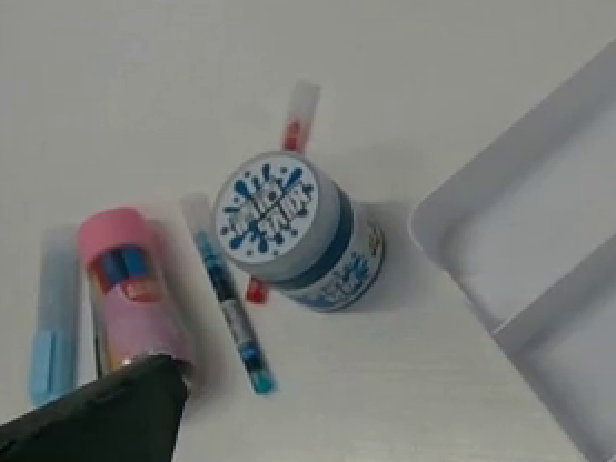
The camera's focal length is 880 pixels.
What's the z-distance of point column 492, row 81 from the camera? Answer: Maybe 19.0 in.
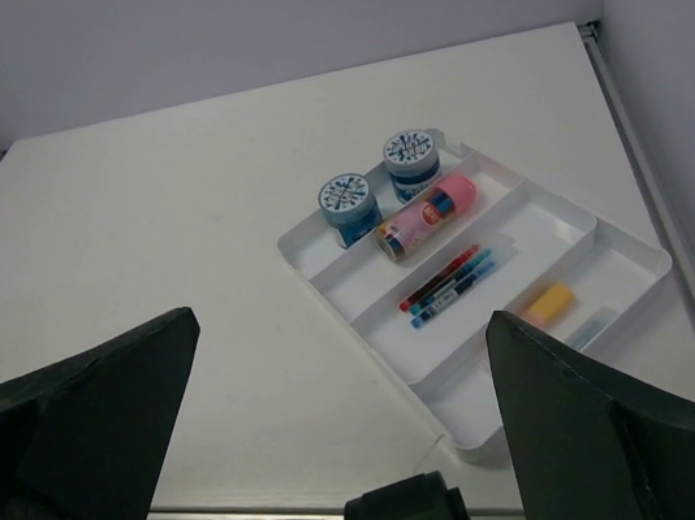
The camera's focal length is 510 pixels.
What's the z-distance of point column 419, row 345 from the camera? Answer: Maybe 20.7 in.
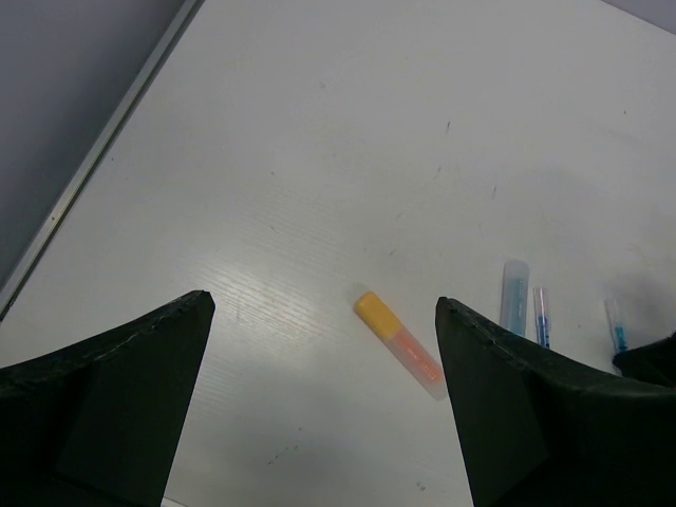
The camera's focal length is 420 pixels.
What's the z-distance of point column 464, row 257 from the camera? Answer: Maybe 16.2 in.
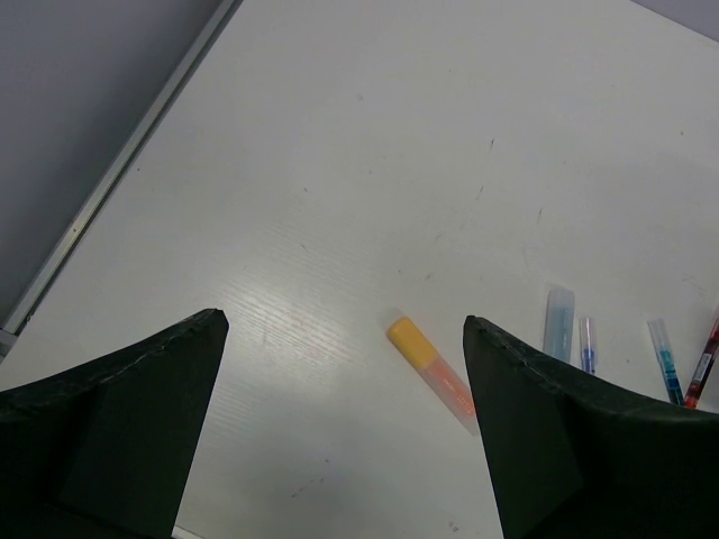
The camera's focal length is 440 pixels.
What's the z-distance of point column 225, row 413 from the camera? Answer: Maybe 14.0 in.
